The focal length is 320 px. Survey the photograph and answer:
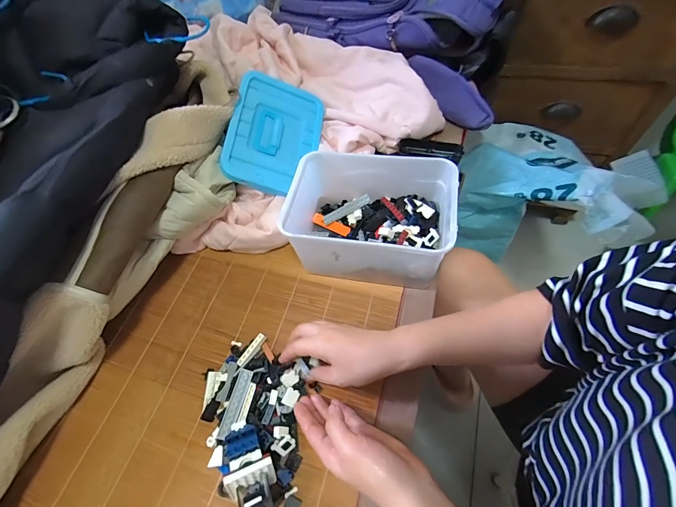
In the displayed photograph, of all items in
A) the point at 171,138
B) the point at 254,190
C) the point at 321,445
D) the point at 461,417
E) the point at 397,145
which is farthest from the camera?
the point at 461,417

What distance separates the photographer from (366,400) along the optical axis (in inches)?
15.45

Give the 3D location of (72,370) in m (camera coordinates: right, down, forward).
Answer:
(-0.341, 0.150, 0.414)

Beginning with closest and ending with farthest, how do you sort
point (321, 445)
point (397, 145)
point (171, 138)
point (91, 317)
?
point (321, 445)
point (91, 317)
point (171, 138)
point (397, 145)

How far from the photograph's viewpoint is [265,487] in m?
0.324

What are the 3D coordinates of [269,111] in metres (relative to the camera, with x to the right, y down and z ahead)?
(-0.119, -0.245, 0.555)

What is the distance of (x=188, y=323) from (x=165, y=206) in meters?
0.170

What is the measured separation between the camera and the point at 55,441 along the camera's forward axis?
1.352 feet

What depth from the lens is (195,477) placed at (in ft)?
1.206

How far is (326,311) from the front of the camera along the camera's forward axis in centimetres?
45.5

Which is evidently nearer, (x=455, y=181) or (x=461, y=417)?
(x=455, y=181)

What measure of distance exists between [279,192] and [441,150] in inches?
11.53

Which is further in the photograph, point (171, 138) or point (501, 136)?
point (501, 136)

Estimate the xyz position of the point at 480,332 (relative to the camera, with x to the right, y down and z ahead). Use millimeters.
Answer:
(154, 85, 347)

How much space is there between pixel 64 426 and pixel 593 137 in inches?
43.01

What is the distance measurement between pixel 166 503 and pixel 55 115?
1.576 ft

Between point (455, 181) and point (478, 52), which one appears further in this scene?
point (478, 52)

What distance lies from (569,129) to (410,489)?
31.45 inches

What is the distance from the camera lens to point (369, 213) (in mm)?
485

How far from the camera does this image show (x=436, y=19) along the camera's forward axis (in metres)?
0.556

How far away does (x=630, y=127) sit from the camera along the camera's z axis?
2.242 ft

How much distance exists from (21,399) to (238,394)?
0.813ft

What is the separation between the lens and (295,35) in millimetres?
661
